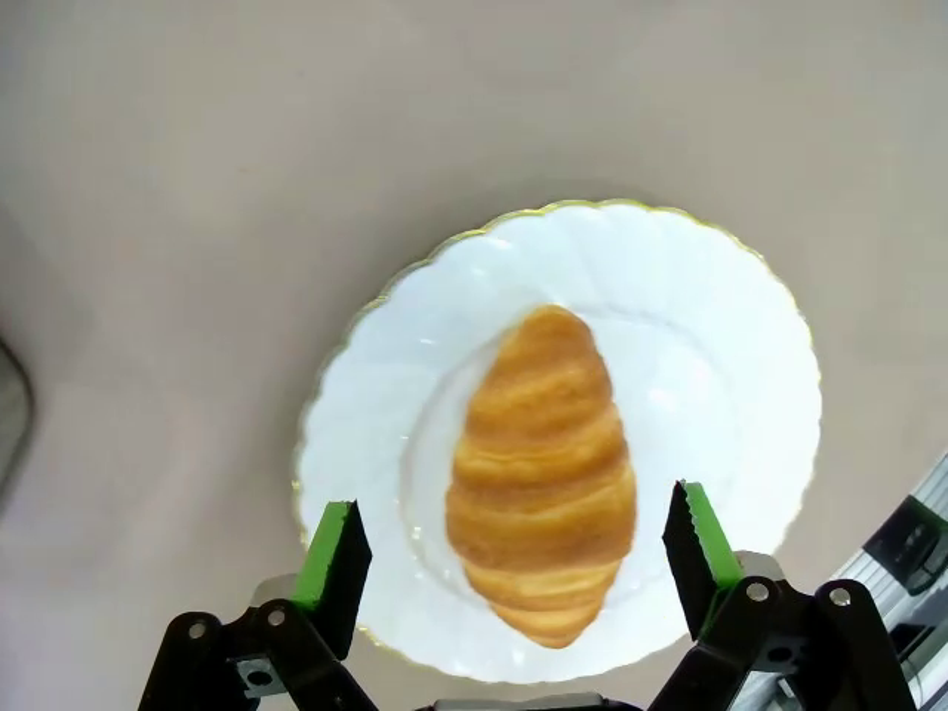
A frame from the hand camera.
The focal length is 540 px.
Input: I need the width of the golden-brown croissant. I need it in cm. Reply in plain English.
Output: The physical width of the golden-brown croissant comes out to 6.5 cm.
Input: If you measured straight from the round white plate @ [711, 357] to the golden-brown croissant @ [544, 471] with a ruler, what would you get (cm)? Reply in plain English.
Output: distance from the round white plate to the golden-brown croissant is roughly 8.5 cm
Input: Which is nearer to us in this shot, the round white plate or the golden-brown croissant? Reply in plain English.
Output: When the round white plate and the golden-brown croissant are compared by distance to the camera, the closer is the golden-brown croissant.
